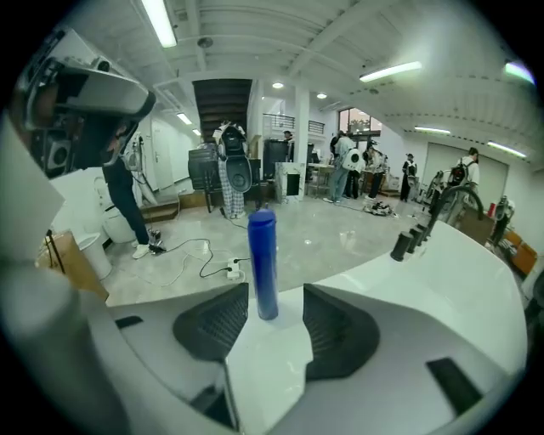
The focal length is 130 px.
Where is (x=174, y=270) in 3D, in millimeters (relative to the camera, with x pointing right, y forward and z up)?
(-948, 995, -487)

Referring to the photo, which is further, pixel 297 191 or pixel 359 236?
pixel 297 191

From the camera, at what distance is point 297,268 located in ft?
3.655

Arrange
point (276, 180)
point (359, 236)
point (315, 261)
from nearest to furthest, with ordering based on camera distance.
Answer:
point (315, 261) → point (359, 236) → point (276, 180)

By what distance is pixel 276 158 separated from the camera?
2906 mm

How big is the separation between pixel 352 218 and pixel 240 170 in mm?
1989

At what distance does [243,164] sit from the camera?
65.86 inches

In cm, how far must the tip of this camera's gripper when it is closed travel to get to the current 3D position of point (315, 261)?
120.7

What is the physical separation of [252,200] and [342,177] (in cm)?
211.6

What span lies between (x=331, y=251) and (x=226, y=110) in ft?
13.492

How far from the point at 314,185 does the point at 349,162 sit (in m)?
1.226

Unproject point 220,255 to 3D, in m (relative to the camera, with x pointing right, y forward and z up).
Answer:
(-0.565, 1.263, -0.376)

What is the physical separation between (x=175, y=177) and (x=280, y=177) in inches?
171.61

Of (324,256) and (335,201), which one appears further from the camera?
(335,201)

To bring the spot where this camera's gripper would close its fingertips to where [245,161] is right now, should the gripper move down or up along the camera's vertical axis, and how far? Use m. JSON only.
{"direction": "up", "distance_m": 0.862}

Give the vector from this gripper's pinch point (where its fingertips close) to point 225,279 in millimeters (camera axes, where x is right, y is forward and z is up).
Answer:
(-406, 884, -458)

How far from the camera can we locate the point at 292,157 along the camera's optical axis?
9.976 feet

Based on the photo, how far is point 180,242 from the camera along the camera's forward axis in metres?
1.390

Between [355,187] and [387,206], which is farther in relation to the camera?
[355,187]

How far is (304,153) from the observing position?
9.004ft

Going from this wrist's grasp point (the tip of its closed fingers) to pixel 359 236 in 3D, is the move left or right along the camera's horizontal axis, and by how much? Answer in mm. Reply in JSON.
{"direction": "right", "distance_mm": 1148}

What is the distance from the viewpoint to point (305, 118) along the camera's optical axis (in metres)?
2.408

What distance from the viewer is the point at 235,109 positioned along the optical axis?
110.93 inches

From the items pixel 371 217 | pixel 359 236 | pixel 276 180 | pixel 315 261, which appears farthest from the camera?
pixel 276 180

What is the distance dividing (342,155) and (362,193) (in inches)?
81.47

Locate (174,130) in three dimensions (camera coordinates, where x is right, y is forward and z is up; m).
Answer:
(-3.915, 3.685, 3.491)

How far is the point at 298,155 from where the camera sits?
2.725m
